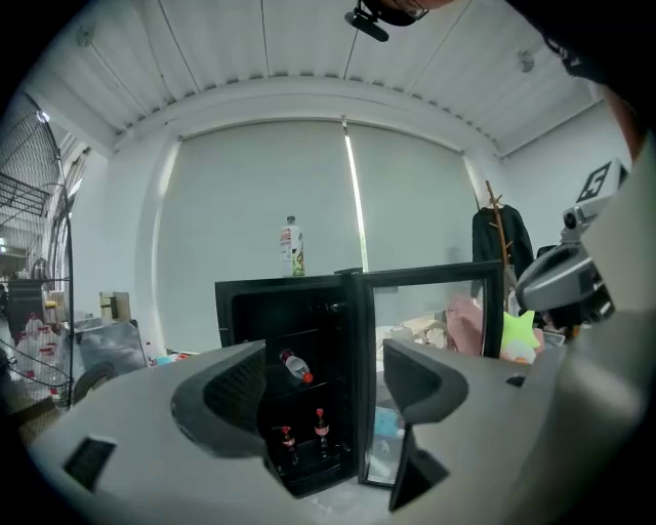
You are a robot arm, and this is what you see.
<question>What distance separates point (226, 261) from the red cap seen at (308, 378) in cm? Leave out the unit.</question>
<answer>99.4</answer>
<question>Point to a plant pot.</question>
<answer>Not in the image.</answer>
